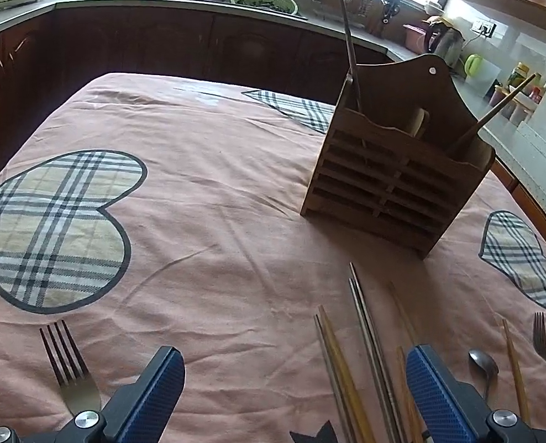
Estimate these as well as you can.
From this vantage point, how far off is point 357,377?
22 cm.
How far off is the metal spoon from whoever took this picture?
That's 24 cm.
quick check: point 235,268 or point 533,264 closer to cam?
Going with point 235,268.
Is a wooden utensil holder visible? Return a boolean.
true
